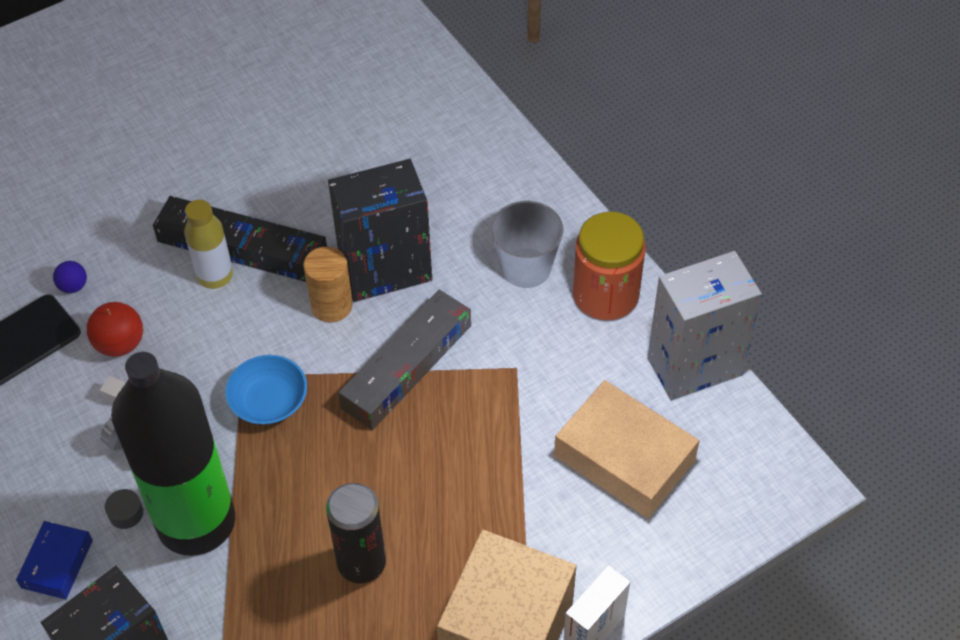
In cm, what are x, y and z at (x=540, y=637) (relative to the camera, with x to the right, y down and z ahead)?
(5.9, 31.0, 150.1)

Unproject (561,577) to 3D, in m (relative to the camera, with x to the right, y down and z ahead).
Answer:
(0.082, 0.258, 1.537)

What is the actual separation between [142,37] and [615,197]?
122.7cm

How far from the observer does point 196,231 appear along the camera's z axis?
5.866ft

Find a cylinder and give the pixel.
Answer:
(328, 284)

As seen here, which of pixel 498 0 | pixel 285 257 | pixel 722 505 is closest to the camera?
pixel 722 505

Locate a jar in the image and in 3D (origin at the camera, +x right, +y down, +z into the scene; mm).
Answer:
(608, 265), at (146, -62, 1747)

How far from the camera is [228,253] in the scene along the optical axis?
6.074 feet

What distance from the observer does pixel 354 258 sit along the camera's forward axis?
5.861 ft

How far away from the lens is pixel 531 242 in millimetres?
1886

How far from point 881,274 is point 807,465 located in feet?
4.387

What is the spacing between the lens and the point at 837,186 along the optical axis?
3096 mm

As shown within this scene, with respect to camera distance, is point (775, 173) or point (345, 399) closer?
point (345, 399)

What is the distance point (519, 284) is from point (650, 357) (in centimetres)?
18.7

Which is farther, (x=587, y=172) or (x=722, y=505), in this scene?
(x=587, y=172)

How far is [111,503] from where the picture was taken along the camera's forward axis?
1681 mm

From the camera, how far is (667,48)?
10.893 ft

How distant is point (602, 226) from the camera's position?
1.769 meters

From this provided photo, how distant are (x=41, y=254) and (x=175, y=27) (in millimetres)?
411
